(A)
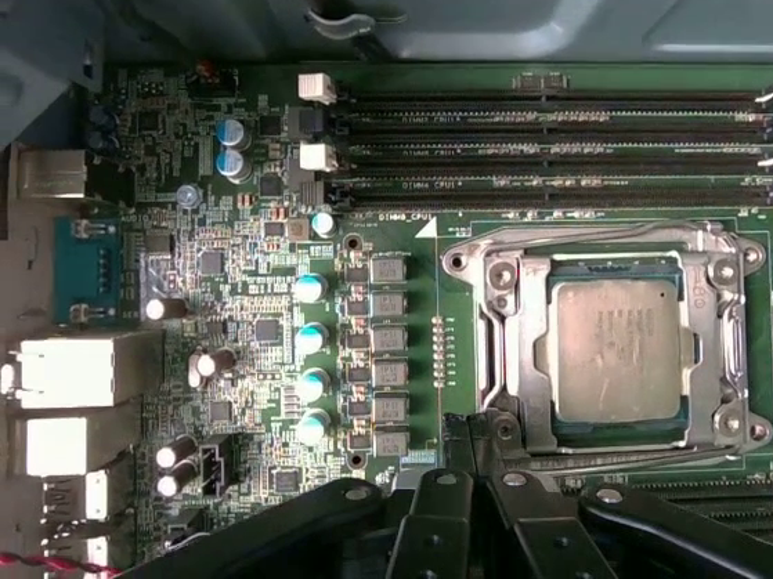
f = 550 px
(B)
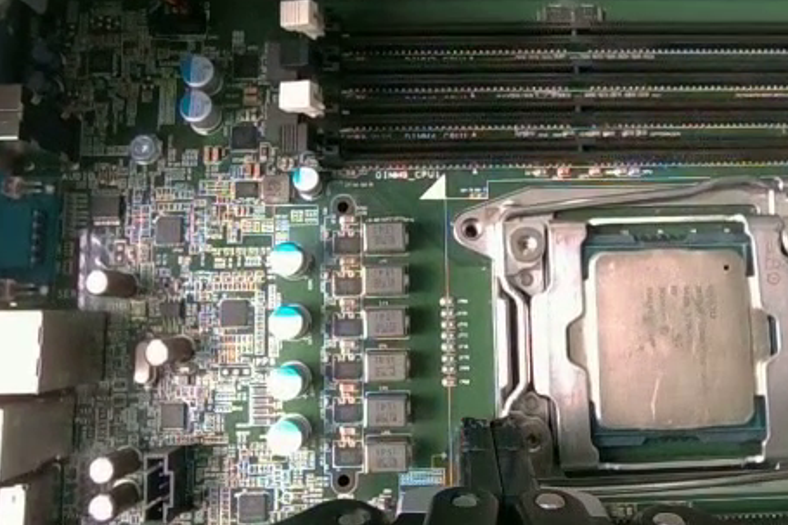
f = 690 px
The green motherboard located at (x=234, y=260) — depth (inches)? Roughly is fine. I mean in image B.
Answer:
Its depth is about 7 inches.
